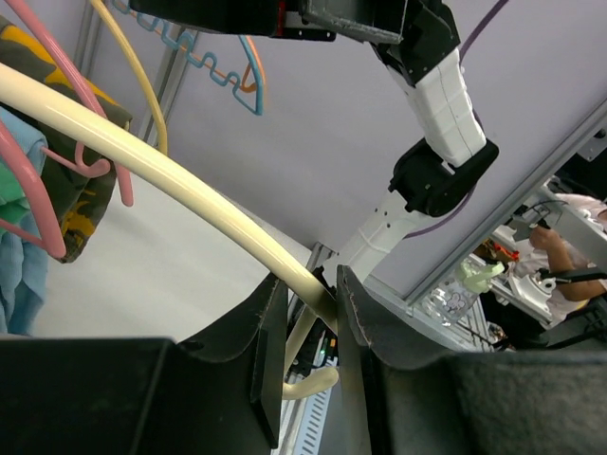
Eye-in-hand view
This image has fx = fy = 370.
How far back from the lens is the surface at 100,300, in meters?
0.559
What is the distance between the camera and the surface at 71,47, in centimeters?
86.2
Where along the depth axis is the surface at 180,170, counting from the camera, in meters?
0.111
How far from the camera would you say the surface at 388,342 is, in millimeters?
74
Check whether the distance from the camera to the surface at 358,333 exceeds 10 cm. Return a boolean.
False
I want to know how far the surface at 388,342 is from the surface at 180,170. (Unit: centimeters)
7.7
